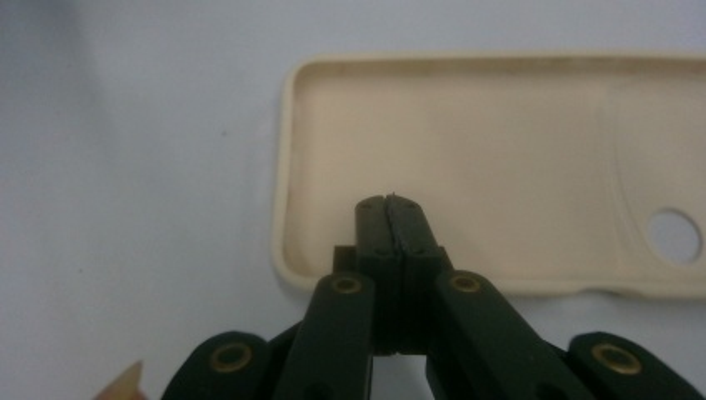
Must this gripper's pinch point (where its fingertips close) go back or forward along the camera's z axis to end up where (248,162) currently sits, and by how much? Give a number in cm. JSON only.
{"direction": "forward", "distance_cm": 1.9}

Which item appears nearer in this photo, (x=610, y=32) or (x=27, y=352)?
(x=27, y=352)

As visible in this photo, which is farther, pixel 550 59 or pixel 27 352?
pixel 550 59

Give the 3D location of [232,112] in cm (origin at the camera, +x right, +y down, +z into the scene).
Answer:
(-4.5, -3.3, 13.6)

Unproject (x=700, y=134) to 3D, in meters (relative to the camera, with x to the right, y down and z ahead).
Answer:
(0.124, -0.023, 0.128)

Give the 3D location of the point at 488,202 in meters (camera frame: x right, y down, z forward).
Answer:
(0.047, 0.001, 0.124)

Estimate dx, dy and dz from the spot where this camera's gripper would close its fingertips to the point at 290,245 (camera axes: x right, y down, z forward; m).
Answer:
(-0.030, 0.009, 0.010)

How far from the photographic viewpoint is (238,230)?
124 mm

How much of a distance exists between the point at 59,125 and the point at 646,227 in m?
0.21

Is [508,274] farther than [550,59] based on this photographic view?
No

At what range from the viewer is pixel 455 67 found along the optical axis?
13.9 cm

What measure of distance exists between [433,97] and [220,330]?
4.34 inches

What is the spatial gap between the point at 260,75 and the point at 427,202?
0.08 metres

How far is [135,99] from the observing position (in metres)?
0.14

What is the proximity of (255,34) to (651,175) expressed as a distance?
15.6 centimetres

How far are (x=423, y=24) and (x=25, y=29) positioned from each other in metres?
0.16

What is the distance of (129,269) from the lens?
122 millimetres

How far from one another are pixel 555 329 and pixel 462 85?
8.9cm

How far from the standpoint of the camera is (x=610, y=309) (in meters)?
0.11

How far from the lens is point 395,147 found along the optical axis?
13.1cm

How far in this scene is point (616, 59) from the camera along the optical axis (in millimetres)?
137

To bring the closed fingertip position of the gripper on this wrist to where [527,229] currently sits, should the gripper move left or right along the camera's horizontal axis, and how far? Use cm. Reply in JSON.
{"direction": "right", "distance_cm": 5.0}

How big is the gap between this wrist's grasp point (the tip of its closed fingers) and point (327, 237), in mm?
20

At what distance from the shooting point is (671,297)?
0.11 meters

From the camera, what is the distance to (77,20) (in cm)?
15.0
